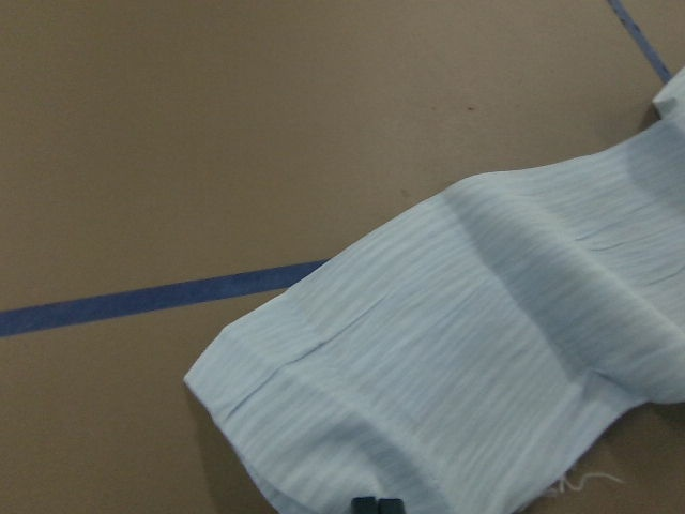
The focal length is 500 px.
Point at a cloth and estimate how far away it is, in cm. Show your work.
Position in the image: (441, 369)
Edges: (420, 203), (581, 452)
Size in pixels = sqrt((581 - 420)**2 + (452 - 203)**2) = 297 px
Actual size ~ 11.9 cm
Distance from the camera = focal length * actual size / size in pixels = 500 * 11.9 / 297 = 20.0 cm
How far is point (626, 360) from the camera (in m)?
0.195
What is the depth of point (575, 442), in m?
0.188
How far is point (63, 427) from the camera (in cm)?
16.7
